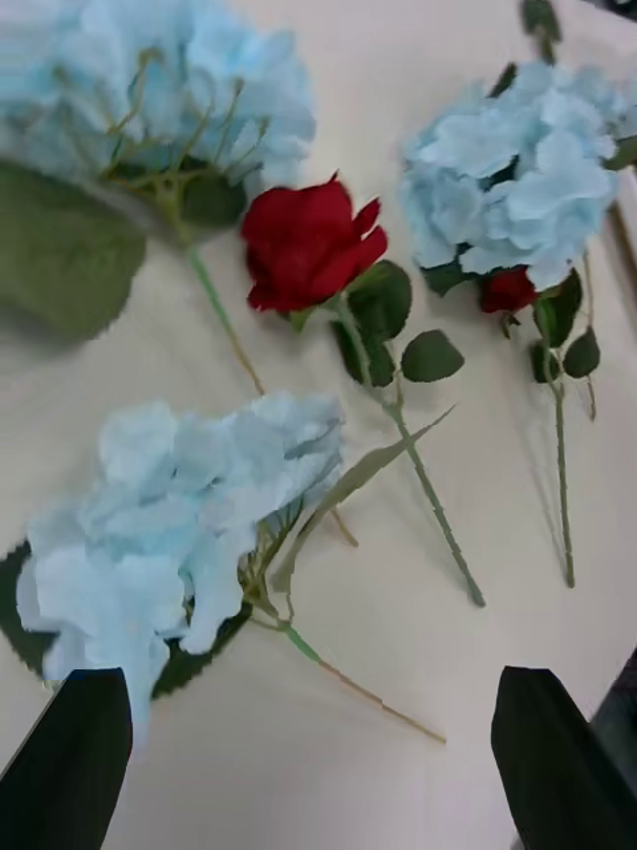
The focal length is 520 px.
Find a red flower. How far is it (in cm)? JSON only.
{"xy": [292, 249], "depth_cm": 27.3}
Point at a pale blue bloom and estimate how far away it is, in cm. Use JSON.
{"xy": [165, 511], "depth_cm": 17.8}
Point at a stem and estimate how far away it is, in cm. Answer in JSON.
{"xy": [344, 311], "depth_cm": 33.0}
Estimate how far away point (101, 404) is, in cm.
25.2
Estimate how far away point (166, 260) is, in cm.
28.4
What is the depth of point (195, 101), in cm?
23.1
